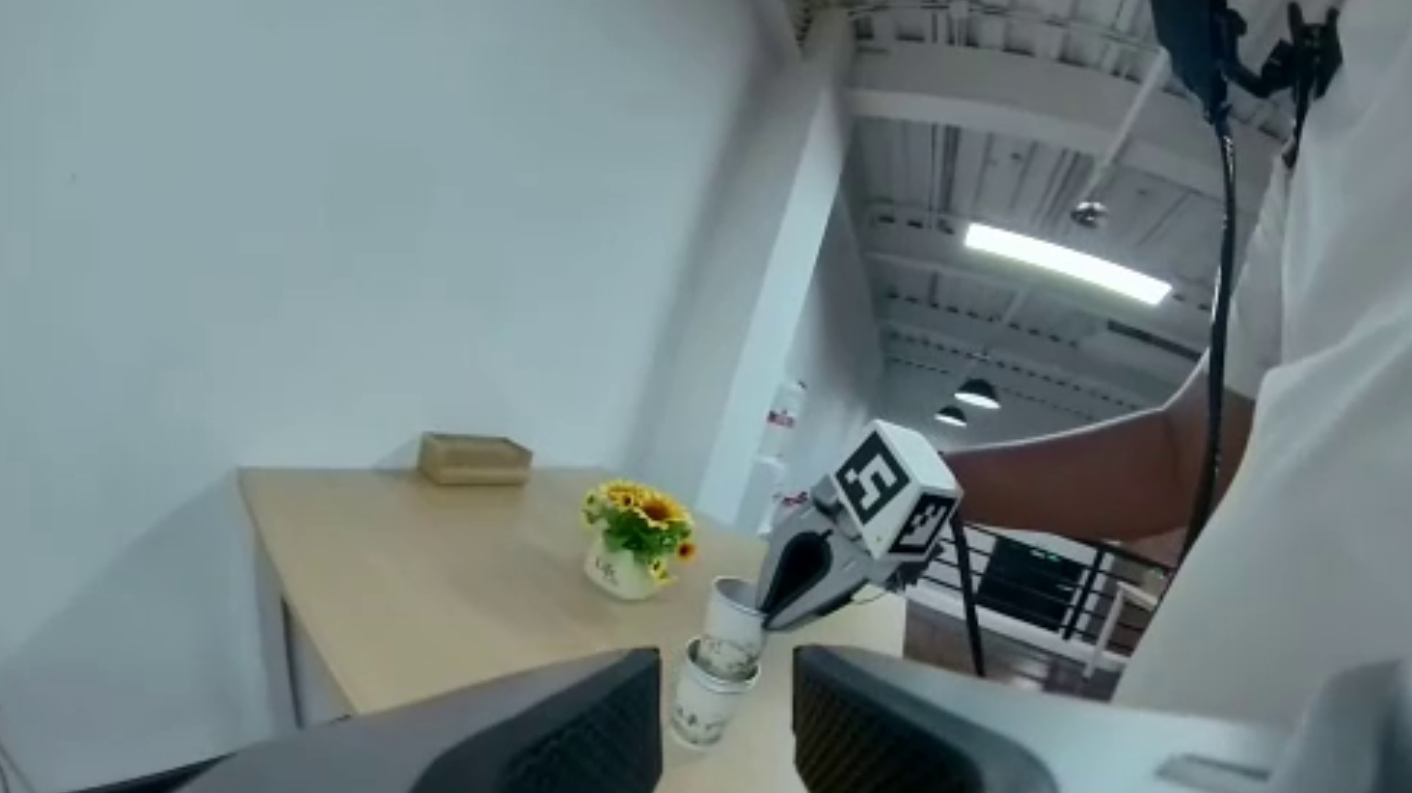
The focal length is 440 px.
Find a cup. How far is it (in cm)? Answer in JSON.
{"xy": [736, 626], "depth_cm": 36.1}
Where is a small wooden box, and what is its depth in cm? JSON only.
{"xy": [447, 455], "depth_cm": 80.3}
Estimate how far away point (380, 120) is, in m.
0.547
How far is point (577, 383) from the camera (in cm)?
120.2
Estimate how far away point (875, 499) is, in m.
0.300
